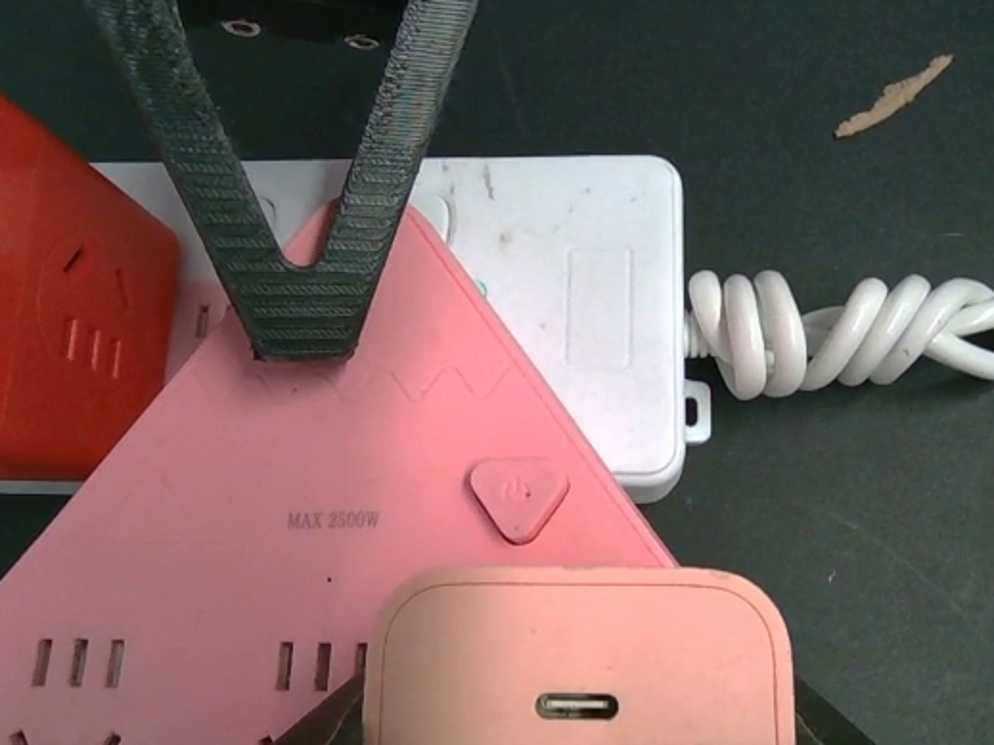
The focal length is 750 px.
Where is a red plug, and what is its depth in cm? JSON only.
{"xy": [67, 267], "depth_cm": 13.4}
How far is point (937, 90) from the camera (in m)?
0.208
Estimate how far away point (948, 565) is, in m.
0.180
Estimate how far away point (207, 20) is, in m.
0.138
